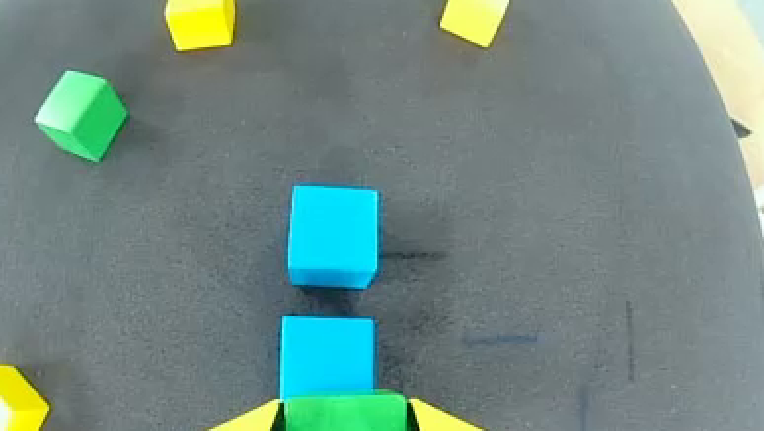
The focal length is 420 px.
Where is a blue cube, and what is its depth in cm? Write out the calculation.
Pixel: (332, 250)
Endpoints: (291, 237), (378, 237)
Apparent span = 378 − 291 = 87 px
True span ≈ 2.9 cm
Depth = focal length × true span ÷ apparent span = 420 × 2.9 ÷ 87 = 14.0 cm
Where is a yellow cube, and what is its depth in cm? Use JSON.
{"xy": [476, 6], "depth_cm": 18.9}
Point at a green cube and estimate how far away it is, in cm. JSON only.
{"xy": [81, 115], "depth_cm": 14.6}
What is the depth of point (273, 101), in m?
0.186
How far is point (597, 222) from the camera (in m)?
0.188
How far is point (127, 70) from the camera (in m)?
0.184
